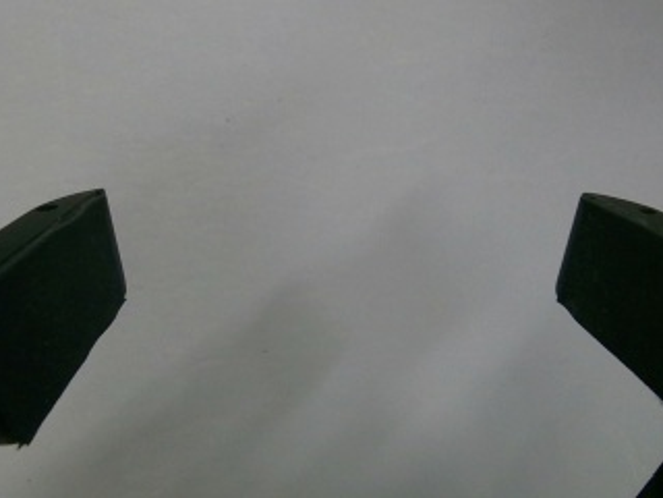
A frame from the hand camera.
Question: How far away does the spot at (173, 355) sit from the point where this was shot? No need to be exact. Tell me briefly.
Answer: Looks like 14 centimetres.

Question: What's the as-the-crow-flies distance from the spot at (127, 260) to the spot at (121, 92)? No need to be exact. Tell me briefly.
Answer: Roughly 7 centimetres.

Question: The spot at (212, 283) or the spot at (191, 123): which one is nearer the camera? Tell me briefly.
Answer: The spot at (212, 283).

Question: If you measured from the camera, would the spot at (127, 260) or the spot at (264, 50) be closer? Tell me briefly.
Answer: Pretty sure it's the spot at (127, 260).

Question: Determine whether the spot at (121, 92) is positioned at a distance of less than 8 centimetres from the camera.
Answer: No.

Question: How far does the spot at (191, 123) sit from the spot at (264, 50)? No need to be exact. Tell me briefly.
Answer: It comes to 5 centimetres.

